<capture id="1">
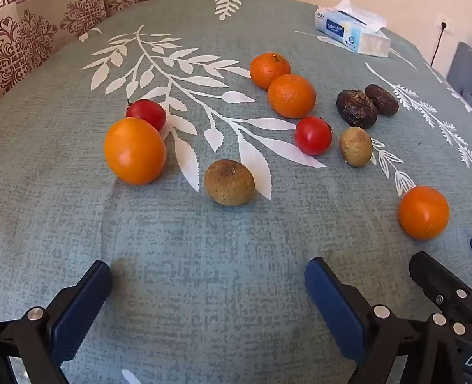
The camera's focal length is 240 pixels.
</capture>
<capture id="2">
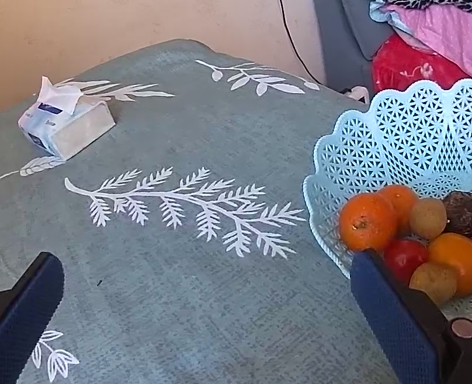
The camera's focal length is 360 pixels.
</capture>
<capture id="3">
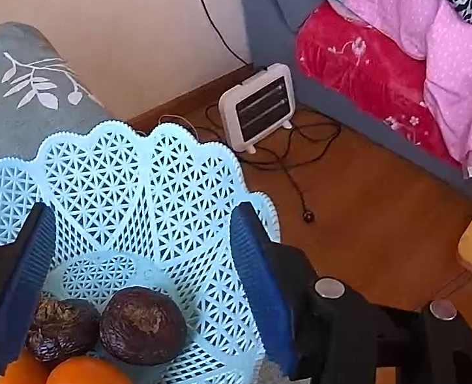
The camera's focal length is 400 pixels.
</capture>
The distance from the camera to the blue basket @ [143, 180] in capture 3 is 23.3 cm.
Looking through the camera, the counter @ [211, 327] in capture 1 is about 9.4 cm away.
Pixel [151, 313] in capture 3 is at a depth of 17.7 cm.
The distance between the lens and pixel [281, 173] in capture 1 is 15.3 cm.
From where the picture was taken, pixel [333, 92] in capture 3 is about 138.4 cm away.
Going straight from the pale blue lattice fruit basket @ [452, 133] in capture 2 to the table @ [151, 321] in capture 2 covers 28.4 cm.
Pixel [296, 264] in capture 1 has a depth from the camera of 11.6 cm.
